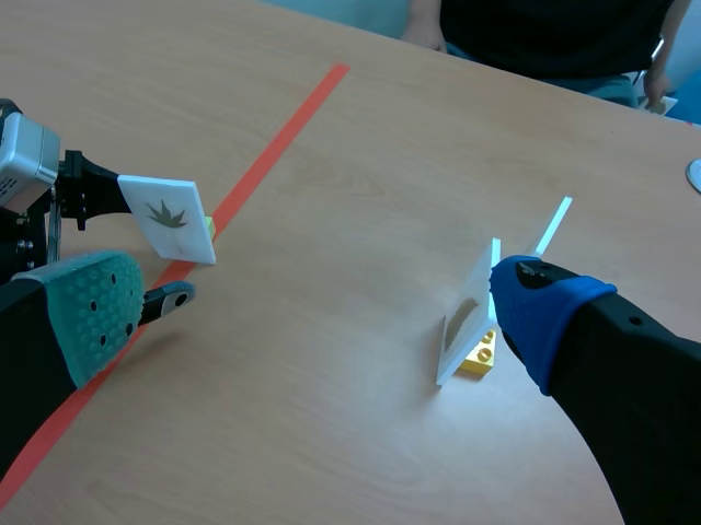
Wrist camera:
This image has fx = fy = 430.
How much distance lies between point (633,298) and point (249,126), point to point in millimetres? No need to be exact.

Approx. 443 mm.

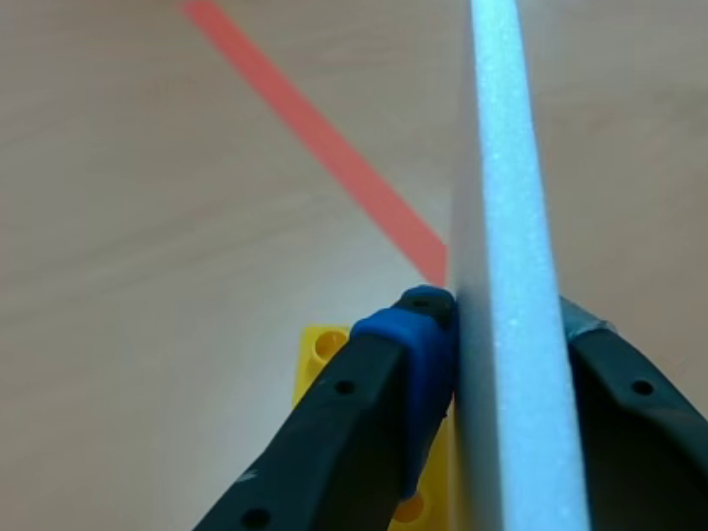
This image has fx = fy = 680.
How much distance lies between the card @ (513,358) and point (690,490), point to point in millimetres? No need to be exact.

Approx. 24 mm.

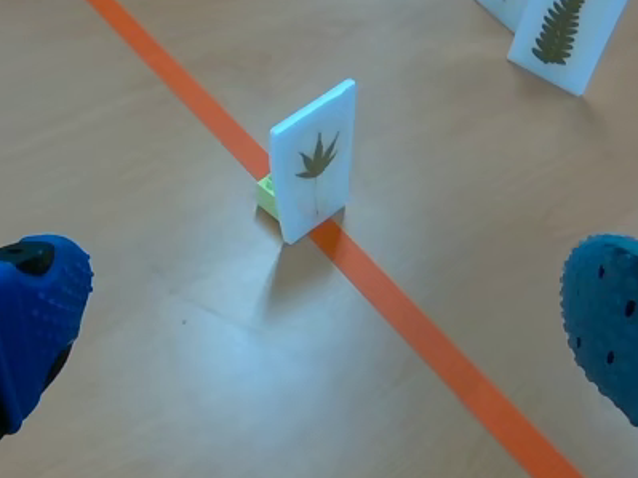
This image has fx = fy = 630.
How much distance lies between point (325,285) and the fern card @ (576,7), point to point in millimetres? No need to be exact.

Approx. 271 mm.

